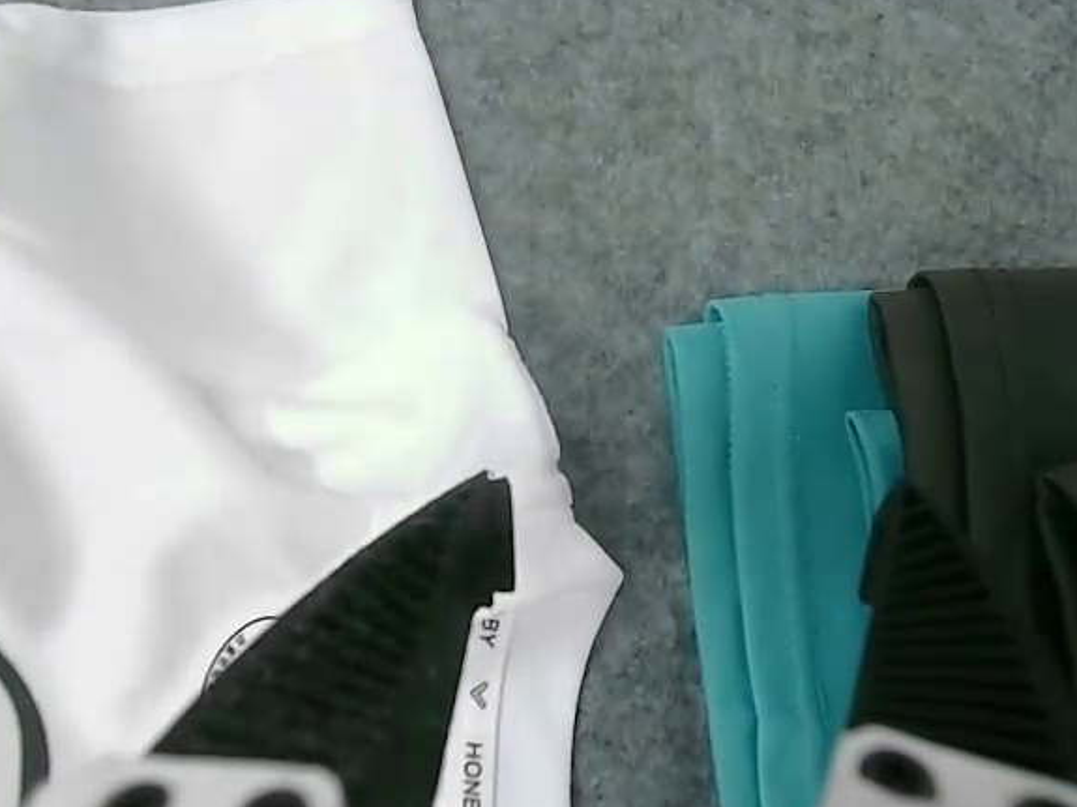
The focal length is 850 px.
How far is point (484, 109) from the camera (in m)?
0.195
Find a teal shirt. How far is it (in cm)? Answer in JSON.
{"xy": [770, 506], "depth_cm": 18.1}
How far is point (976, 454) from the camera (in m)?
0.168
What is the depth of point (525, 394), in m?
0.187
